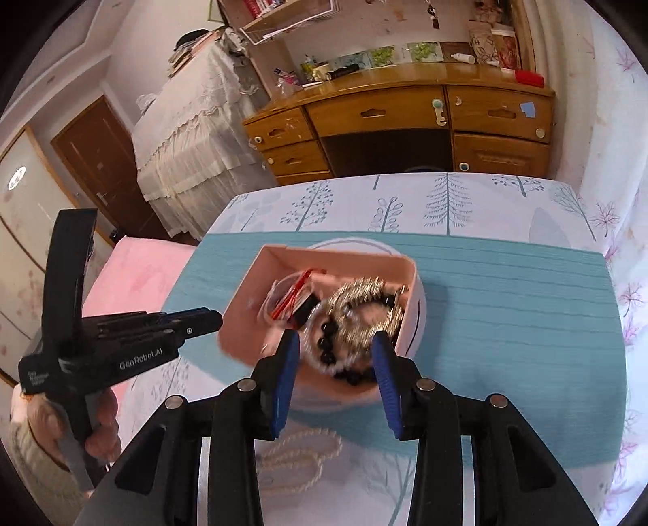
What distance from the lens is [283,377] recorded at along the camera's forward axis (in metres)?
0.085

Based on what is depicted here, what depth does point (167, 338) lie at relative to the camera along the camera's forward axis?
12.2 cm

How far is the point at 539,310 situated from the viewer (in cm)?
17.4

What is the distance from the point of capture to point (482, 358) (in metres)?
0.176

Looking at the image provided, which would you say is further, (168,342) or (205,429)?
(168,342)

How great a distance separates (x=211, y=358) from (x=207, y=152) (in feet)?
3.680

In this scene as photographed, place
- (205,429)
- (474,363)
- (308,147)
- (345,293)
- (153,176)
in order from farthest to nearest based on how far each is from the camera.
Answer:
(153,176)
(308,147)
(345,293)
(474,363)
(205,429)

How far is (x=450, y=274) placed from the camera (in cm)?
23.2

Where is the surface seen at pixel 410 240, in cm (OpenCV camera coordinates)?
(8.8, -4.4, 27.6)

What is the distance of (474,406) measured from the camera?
6.9 centimetres

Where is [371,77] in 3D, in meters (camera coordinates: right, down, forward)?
(0.138, -0.760, 0.700)

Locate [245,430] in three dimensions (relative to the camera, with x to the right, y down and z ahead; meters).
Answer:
(-0.026, 0.044, 0.059)

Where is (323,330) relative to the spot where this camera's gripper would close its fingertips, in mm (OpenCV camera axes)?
(-12, 12, 101)

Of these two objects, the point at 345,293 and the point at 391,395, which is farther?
the point at 345,293

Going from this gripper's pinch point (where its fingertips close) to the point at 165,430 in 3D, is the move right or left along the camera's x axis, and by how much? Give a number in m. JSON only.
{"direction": "left", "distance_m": 0.053}

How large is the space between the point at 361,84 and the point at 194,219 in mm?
1437

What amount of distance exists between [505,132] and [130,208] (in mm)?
3464

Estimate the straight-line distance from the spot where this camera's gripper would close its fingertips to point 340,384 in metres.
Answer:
0.093

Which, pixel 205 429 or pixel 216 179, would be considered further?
pixel 216 179

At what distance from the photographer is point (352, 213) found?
337 millimetres

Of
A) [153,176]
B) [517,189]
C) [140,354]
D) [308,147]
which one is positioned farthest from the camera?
[153,176]

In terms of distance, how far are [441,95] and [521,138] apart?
0.920 ft

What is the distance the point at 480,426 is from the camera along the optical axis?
62mm

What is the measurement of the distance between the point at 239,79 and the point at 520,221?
1281mm

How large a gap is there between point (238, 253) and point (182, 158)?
1.200m

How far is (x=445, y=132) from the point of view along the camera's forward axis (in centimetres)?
63.2

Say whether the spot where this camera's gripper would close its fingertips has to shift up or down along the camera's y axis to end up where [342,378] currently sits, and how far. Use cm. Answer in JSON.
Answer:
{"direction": "down", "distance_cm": 5.0}
